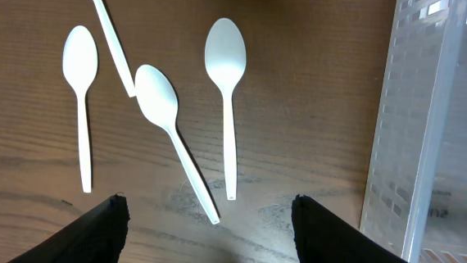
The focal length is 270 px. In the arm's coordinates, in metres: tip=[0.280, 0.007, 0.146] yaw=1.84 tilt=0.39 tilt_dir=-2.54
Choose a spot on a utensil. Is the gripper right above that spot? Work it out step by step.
Utensil: at (225, 53)
Where the gripper would land: (228, 137)
Gap right in the image ≈ -0.003 m
Gap up in the image ≈ 0.076 m
Image right, in the arm's axes = (cos(yaw), sin(yaw)) = (cos(1.84), sin(1.84)) = (-0.266, 0.964)
Image up, in the arm's axes = (-sin(yaw), cos(yaw)) = (-0.964, -0.266)
Move = gap right · image right + gap up · image up = -0.003 · (-0.266, 0.964) + 0.076 · (-0.964, -0.266) = (-0.072, -0.023) m
Goal = tip + move = (0.280, 0.007) + (-0.072, -0.023) = (0.208, -0.016) m
Length of the move = √((-0.072)² + (-0.023)²) = 0.076 m
Lined up (within 0.02 m)? 0.076 ≥ 0.02, so no
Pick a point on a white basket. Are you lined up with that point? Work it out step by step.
White basket: at (413, 215)
Where the gripper would land: (228, 137)
Gap right in the image ≈ 0.113 m
Gap up in the image ≈ -0.029 m
Image right, in the arm's axes = (cos(yaw), sin(yaw)) = (cos(1.84), sin(1.84)) = (-0.266, 0.964)
Image up, in the arm's axes = (-sin(yaw), cos(yaw)) = (-0.964, -0.266)
Move = gap right · image right + gap up · image up = 0.113 · (-0.266, 0.964) + (-0.029) · (-0.964, -0.266) = (-0.002, 0.117) m
Goal = tip + move = (0.280, 0.007) + (-0.002, 0.117) = (0.278, 0.124) m
Length of the move = √((-0.002)² + 0.117²) = 0.117 m
Lined up (within 0.02 m)? 0.117 ≥ 0.02, so no
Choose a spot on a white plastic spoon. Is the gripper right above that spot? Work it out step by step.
White plastic spoon: at (79, 52)
Where the gripper would land: (228, 137)
Gap right in the image ≈ -0.147 m
Gap up in the image ≈ 0.080 m
Image right, in the arm's axes = (cos(yaw), sin(yaw)) = (cos(1.84), sin(1.84)) = (-0.266, 0.964)
Image up, in the arm's axes = (-sin(yaw), cos(yaw)) = (-0.964, -0.266)
Move = gap right · image right + gap up · image up = -0.147 · (-0.266, 0.964) + 0.080 · (-0.964, -0.266) = (-0.038, -0.163) m
Goal = tip + move = (0.280, 0.007) + (-0.038, -0.163) = (0.242, -0.156) m
Length of the move = √((-0.038)² + (-0.163)²) = 0.167 m
Lined up (within 0.02 m)? 0.167 ≥ 0.02, so no
